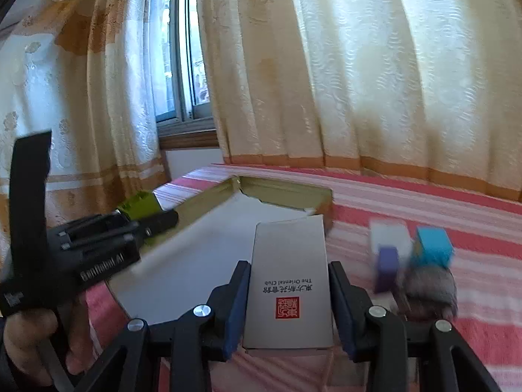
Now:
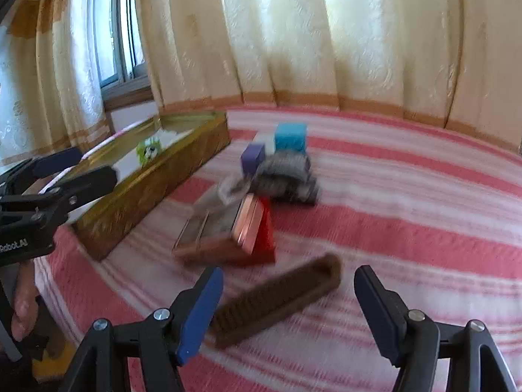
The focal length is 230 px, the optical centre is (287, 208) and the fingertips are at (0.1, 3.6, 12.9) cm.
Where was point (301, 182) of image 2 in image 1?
[451, 305]
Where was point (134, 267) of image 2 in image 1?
out of view
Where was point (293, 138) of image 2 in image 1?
[441, 253]
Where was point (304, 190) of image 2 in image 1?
[449, 310]
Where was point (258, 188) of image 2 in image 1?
[409, 311]
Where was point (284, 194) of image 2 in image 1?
[432, 316]
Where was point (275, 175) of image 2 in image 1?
[430, 300]
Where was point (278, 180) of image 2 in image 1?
[429, 303]
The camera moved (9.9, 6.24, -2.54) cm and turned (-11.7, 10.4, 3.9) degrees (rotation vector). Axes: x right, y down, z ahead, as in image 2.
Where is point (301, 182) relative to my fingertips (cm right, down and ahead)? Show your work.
In image 1: (451, 305)
Lens distortion: too large to triangulate
Depth: about 20.3 cm
Right of the camera = (x - centre x) * depth / focal length = (301 - 287) * 20.3 / 230 = 1.2 cm
Down from the camera = (y - centre y) * depth / focal length = (182 - 208) * 20.3 / 230 = -2.3 cm
Offset = (right, down, depth) - fingertips = (1.2, -2.3, 20.3) - (0.1, 3.6, 12.9) = (1.1, -5.9, 7.4) cm
Between the fingers? no
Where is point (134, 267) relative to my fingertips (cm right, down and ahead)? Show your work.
In image 1: out of view, so can't triangulate
Depth: about 16.9 cm
Right of the camera: about -13.9 cm
Down from the camera: about 5.4 cm
Offset = (right, down, depth) - fingertips = (-13.9, 5.4, 16.9) - (0.1, 3.6, 12.9) = (-14.0, 1.8, 4.0) cm
Between the fingers? no
